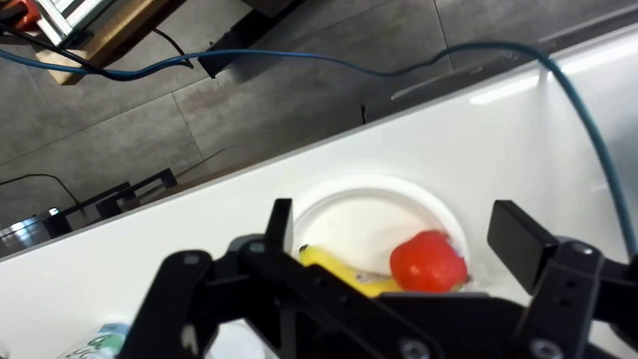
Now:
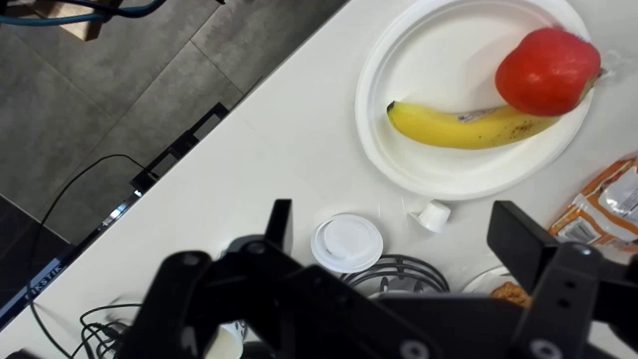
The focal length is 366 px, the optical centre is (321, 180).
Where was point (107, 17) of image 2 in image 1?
[93, 73]
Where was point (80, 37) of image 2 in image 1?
[59, 80]
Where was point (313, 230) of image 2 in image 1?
hidden
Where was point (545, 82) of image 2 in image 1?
[421, 278]
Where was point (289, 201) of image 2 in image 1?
moved
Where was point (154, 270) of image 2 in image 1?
[24, 321]
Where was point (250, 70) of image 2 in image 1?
[217, 138]
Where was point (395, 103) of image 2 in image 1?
[307, 246]
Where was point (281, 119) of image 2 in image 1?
[209, 223]
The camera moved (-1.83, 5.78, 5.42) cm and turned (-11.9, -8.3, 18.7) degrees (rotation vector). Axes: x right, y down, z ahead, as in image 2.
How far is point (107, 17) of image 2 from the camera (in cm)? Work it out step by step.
Same point in image 1: (93, 73)
Lens distortion: small
Corrected for the turn = (93, 73) rotated by (11.9, 8.3, -18.7) degrees = (116, 70)
Parallax in y = 70 - 17 = 53 px
Pixels from centre = 70 - 180 = -110 px
Depth = (focal length * move down - pixels from centre * move ahead) / parallax = (366 * 5.78 - (-110) * 5.42) / 53 = (2115.48 - (-596.2)) / 53 = 2711.68 / 53 = 51.2 cm
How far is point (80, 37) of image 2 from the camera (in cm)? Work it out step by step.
Same point in image 1: (59, 80)
Lens distortion: small
Corrected for the turn = (59, 80) rotated by (11.9, 8.3, -18.7) degrees = (92, 88)
Parallax in y = 88 - 37 = 51 px
Pixels from centre = 88 - 180 = -92 px
Depth = (focal length * move down - pixels from centre * move ahead) / parallax = (366 * 5.78 - (-92) * 5.42) / 51 = (2115.48 - (-498.64)) / 51 = 2614.12 / 51 = 51.3 cm
